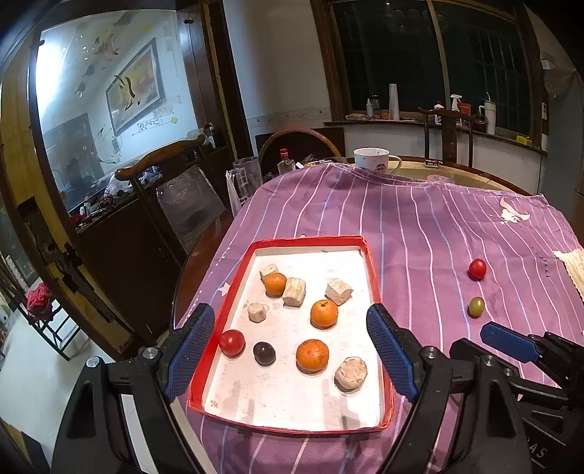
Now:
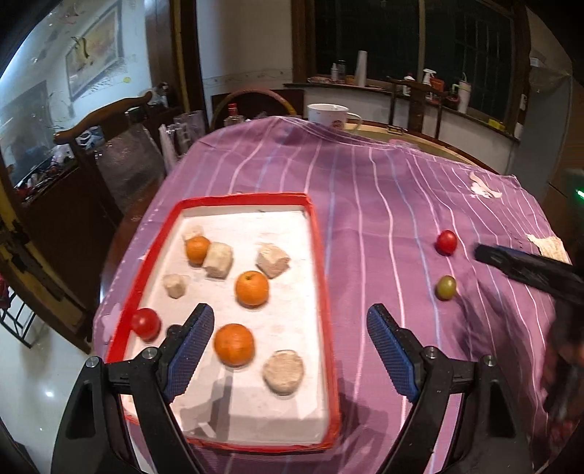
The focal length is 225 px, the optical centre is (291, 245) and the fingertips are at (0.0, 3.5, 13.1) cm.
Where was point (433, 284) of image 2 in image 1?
[466, 305]
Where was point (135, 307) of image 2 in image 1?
[222, 330]
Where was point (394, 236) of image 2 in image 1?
[434, 268]
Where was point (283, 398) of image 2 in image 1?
[351, 393]
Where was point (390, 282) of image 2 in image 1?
[431, 305]
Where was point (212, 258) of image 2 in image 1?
[290, 290]
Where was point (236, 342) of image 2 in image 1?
[316, 352]
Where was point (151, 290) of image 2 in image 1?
[234, 316]
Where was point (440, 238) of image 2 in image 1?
[471, 265]
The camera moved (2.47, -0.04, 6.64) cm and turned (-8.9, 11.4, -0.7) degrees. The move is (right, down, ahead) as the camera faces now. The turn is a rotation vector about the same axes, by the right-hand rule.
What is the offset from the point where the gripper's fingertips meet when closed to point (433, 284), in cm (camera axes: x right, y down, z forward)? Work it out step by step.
Same point in image 1: (466, 305)
Lens distortion: too large to triangulate
Depth by eye: about 22.8 cm
Right of the camera: about 17.1 cm
Down from the camera: about 4.7 cm
Offset = (right, down, depth) - fingertips = (17.1, 4.7, 22.8) - (0.0, 3.5, 13.1) = (17.1, 1.2, 9.7) cm
Between the fingers? no
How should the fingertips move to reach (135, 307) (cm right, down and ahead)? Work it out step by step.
Same point in image 1: (222, 330)
Lens distortion: too large to triangulate
Depth by eye: about 19.8 cm
Right of the camera: about -17.1 cm
Down from the camera: about 7.0 cm
Offset = (right, down, depth) - fingertips = (-17.1, 7.0, 19.8) - (0.0, 3.5, 13.1) = (-17.1, 3.5, 6.7) cm
Between the fingers? no
